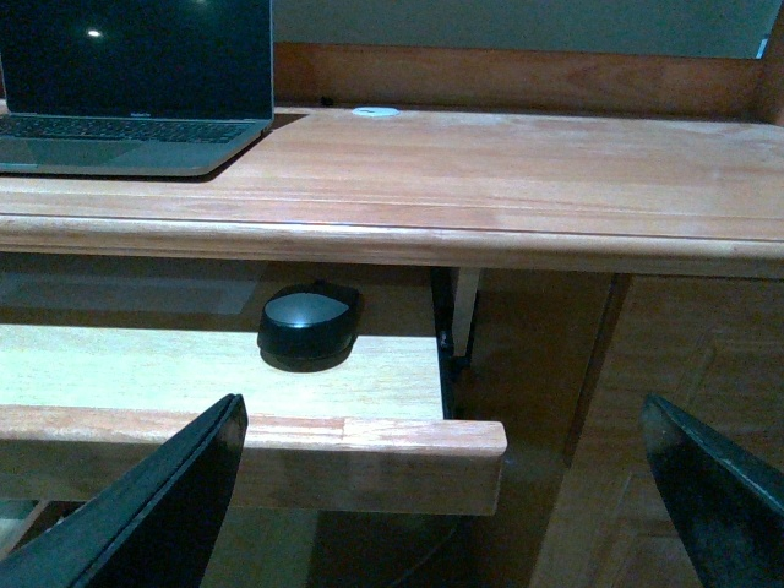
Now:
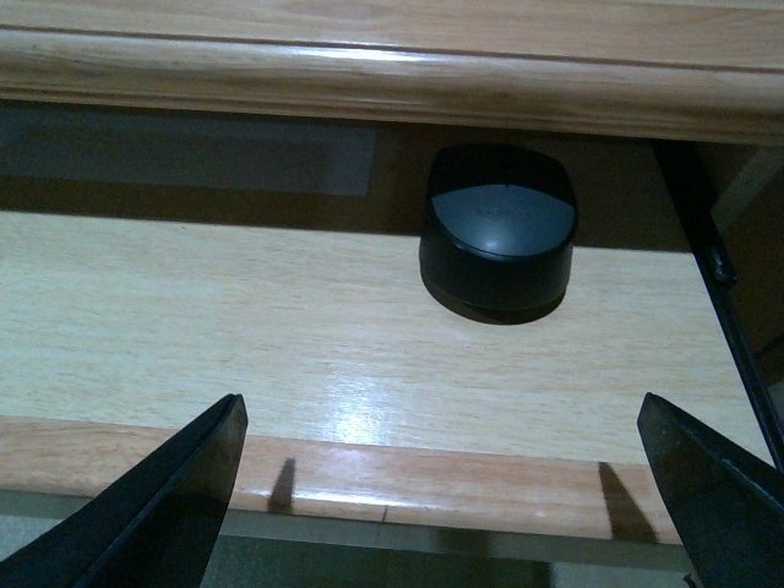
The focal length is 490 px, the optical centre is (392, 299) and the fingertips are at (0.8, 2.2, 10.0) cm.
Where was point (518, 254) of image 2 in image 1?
[304, 325]
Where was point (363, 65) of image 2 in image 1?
[217, 229]
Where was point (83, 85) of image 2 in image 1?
[70, 242]
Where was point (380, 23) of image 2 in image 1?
[231, 212]
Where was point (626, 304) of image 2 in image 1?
[383, 361]
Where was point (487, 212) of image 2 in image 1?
[291, 306]
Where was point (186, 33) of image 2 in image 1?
[130, 216]
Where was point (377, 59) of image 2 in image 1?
[225, 226]
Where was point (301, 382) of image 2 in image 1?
[167, 401]
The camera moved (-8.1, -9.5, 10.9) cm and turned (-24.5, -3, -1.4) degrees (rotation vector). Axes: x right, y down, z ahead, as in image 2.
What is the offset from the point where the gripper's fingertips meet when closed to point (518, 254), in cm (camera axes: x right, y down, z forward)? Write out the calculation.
Same point in image 1: (304, 325)
Lens distortion: small
With the camera's turn undone = (304, 325) rotated by (24.5, 3, 1.4) degrees = (327, 105)
Parallax in x = 327 - 518 = -191 px
Pixels from centre = 327 - 392 = -65 px
Depth = (focal length * move right - pixels from centre * move ahead) / parallax = (490 * (-8.1) - (-65) * 10.9) / (-191) = (-3969 - (-708.5)) / (-191) = -3260.5 / (-191) = 17.1 cm
Right of the camera = (x - centre x) * depth / focal length = (518 - 392) * 17.1 / 490 = 4.4 cm
Down from the camera = (y - centre y) * depth / focal length = (254 - 299) * 17.1 / 490 = -1.6 cm
From the fingertips = (right, down, depth) - fingertips = (4.4, -1.6, 17.1) - (0.8, 2.2, 10.0) = (3.6, -3.8, 7.1) cm
Is that point where the fingertips would close? no
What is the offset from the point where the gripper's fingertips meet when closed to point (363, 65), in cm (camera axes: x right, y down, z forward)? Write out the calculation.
Same point in image 1: (217, 229)
Lens distortion: small
With the camera's turn undone = (217, 229) rotated by (24.5, 3, 1.4) degrees = (223, -16)
Parallax in x = 223 - 363 = -140 px
Pixels from centre = 223 - 392 = -169 px
Depth = (focal length * move right - pixels from centre * move ahead) / parallax = (490 * (-8.1) - (-169) * 10.9) / (-140) = (-3969 - (-1842.1)) / (-140) = -2126.9 / (-140) = 15.2 cm
Right of the camera = (x - centre x) * depth / focal length = (363 - 392) * 15.2 / 490 = -0.9 cm
Down from the camera = (y - centre y) * depth / focal length = (65 - 299) * 15.2 / 490 = -7.3 cm
From the fingertips = (right, down, depth) - fingertips = (-0.9, -7.3, 15.2) - (0.8, 2.2, 10.0) = (-1.7, -9.5, 5.2) cm
Is that point where the fingertips would close? no
